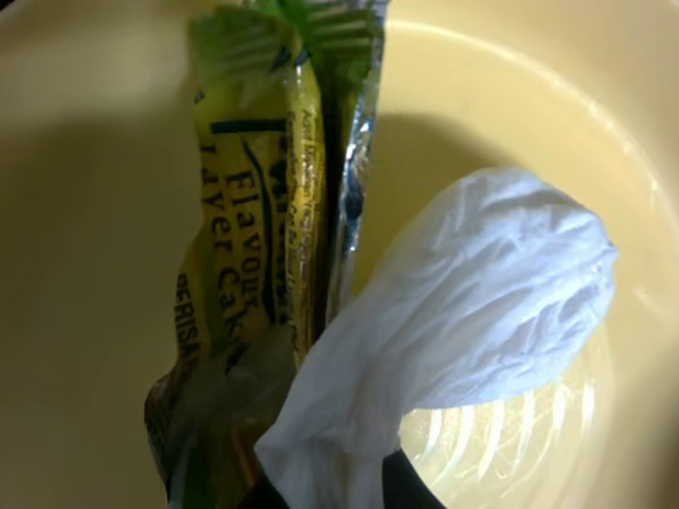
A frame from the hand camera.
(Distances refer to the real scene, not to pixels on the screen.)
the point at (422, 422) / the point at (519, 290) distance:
1.6 inches
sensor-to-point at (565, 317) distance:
3.2 inches
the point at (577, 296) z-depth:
3.1 inches
